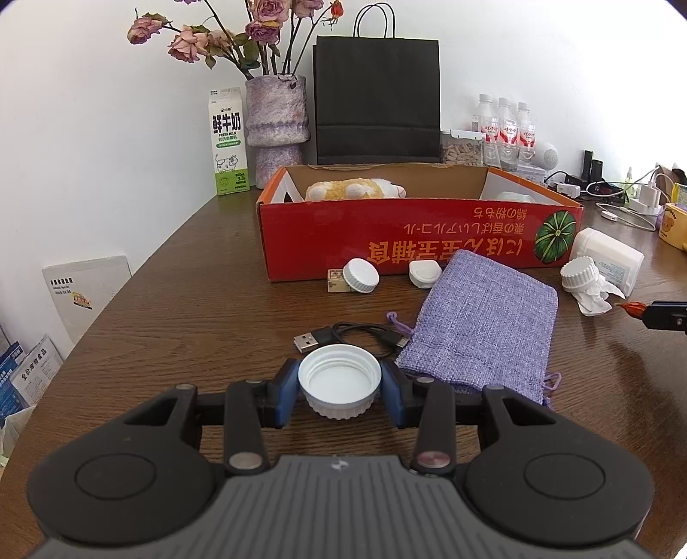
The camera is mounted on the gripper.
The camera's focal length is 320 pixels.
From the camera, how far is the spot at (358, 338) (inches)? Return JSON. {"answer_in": 8.3}
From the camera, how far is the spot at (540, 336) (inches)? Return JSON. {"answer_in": 7.5}
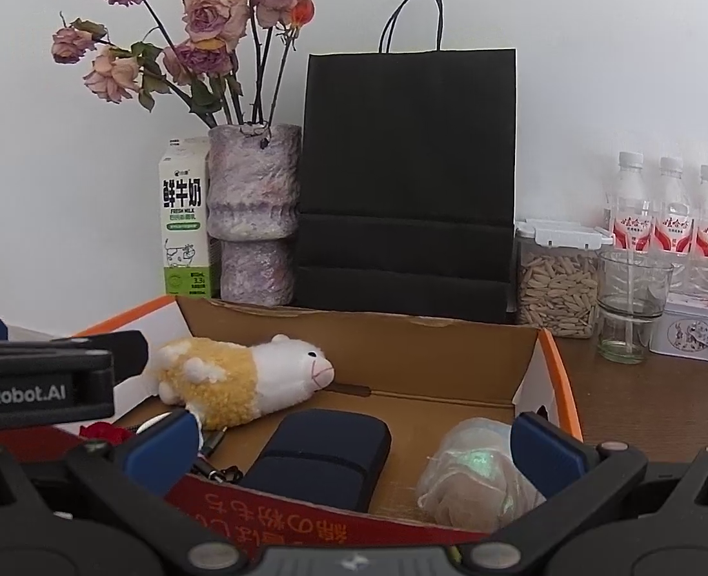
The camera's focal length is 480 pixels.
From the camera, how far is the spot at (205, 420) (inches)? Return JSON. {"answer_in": 12.4}
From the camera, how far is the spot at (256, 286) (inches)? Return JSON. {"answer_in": 24.7}
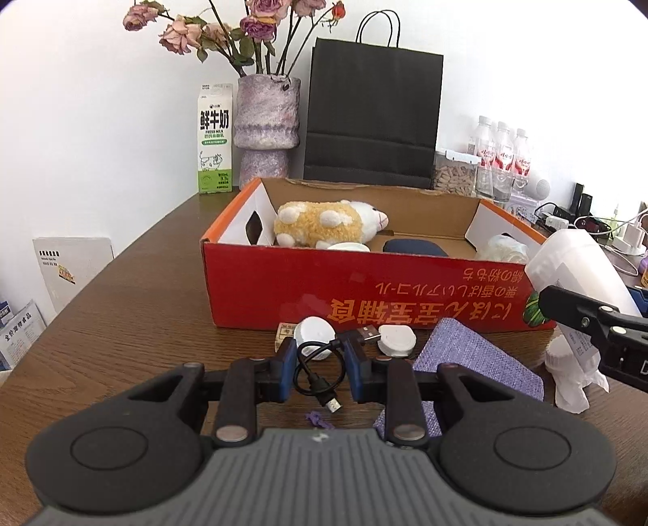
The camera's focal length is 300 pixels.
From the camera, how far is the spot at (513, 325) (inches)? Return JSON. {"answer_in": 9.0}
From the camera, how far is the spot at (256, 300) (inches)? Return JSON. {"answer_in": 8.2}
